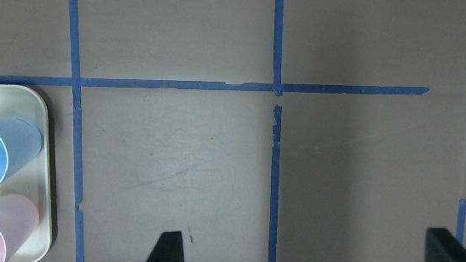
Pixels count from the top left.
Compared with the jaws, the IKEA cup at [18, 135] is off to the left.
Moving straight along its axis, the tool tip reaches the level of the IKEA cup at [18, 135] after 25.7 cm.
